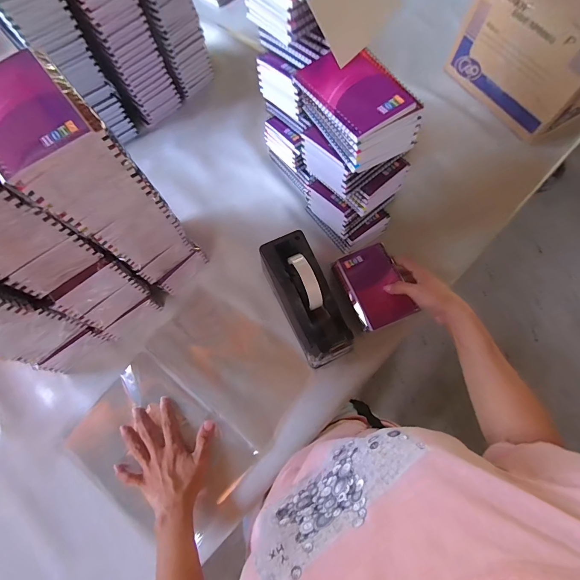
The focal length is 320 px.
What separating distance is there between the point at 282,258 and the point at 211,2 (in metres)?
0.80

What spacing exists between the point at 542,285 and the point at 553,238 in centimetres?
22.3

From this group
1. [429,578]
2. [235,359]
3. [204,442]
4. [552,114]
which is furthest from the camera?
[552,114]

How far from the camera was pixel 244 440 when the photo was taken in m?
0.49

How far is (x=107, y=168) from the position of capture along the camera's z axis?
320 mm

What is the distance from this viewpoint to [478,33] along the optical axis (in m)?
0.65

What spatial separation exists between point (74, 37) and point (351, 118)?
0.50 metres

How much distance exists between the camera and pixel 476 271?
1.38 meters

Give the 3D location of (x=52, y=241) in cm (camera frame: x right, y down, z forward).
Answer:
(-25.9, -5.3, 35.4)

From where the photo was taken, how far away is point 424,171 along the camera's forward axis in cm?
71.8

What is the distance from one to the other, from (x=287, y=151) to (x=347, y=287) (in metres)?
0.27

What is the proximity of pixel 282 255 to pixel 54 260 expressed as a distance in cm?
29.3

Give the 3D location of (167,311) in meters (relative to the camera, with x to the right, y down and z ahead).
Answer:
(-0.216, 0.037, 0.570)

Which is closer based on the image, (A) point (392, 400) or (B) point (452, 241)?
(B) point (452, 241)

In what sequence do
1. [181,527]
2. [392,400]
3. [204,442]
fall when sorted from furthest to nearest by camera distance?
1. [392,400]
2. [204,442]
3. [181,527]

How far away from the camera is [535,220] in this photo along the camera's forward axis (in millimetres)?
1445

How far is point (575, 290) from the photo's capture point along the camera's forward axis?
4.674 feet

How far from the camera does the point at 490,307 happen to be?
1.37 m

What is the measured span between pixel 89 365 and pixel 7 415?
5.22 inches

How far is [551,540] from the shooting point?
0.18 m

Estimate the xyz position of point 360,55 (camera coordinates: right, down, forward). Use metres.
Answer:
(0.086, -0.285, 0.395)

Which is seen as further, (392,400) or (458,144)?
(392,400)

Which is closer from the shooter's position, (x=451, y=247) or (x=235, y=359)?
(x=235, y=359)
